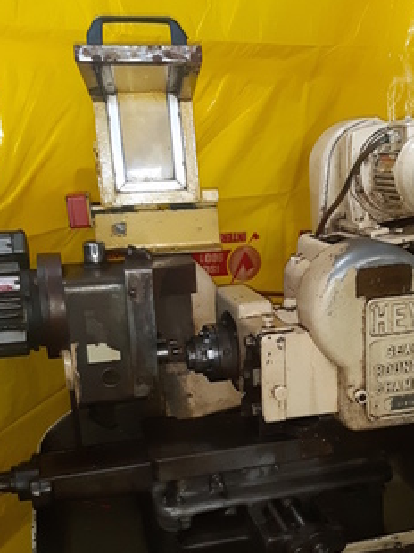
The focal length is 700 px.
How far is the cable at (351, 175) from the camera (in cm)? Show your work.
Endpoints: (387, 129), (314, 230)
Physical span ~ 29.5 cm
Span in pixels = sqrt((387 - 314)**2 + (230 - 129)**2) = 125 px
Distance from the camera = focal length * physical span / span in pixels = 700 * 29.5 / 125 = 165.2 cm
